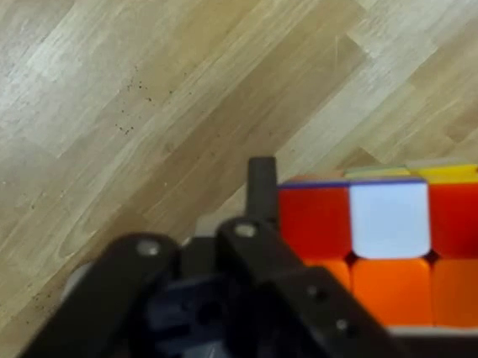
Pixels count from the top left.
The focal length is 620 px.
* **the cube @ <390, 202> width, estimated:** 1.9 centimetres
